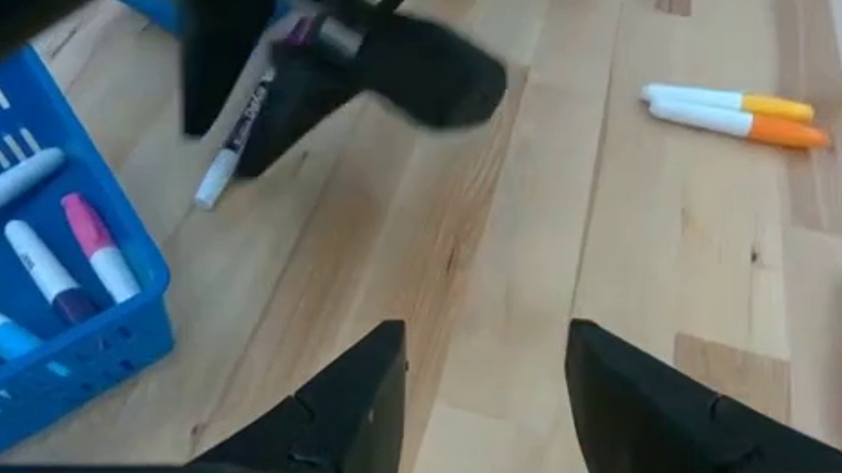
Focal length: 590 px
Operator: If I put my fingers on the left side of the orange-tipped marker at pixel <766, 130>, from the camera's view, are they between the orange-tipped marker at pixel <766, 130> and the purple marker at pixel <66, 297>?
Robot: Yes.
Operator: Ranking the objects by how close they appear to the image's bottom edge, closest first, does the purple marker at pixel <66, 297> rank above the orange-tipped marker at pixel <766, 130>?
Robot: Yes.
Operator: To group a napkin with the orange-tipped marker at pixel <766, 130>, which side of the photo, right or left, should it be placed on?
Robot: Right.
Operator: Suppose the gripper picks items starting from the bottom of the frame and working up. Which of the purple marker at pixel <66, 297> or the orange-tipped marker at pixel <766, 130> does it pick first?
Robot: The purple marker.
